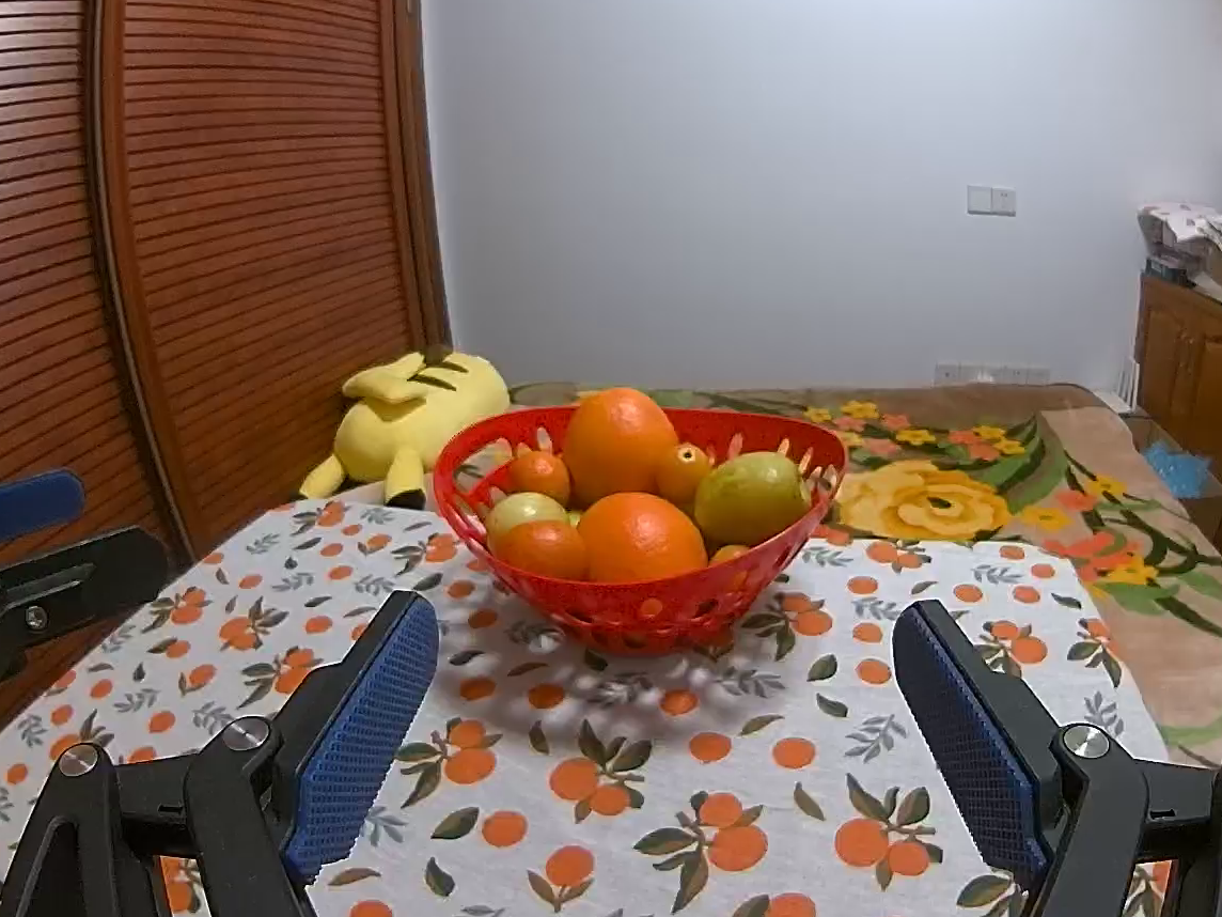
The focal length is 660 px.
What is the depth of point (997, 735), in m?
0.07
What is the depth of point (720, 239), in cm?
211.9
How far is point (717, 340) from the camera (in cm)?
225.6
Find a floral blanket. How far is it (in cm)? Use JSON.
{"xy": [1047, 467], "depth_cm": 107.8}
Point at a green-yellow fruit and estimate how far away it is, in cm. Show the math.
Pixel: (756, 491)
Opposite edges: (697, 521), (800, 478)
Size in the image = √((800 − 697)² + (521 − 478)²) = 112 px
Physical size ≈ 6.3 cm
Distance from the camera = focal length × physical size / size in the image = 660 × 6.3 / 112 = 37.1 cm
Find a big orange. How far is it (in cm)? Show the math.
Pixel: (620, 433)
Opposite edges: (563, 455), (674, 431)
Size in the image = √((674 − 563)² + (455 − 431)²) = 114 px
Physical size ≈ 7.4 cm
Distance from the camera = focal length × physical size / size in the image = 660 × 7.4 / 114 = 42.8 cm
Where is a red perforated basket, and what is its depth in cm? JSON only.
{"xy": [638, 617], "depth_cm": 30.3}
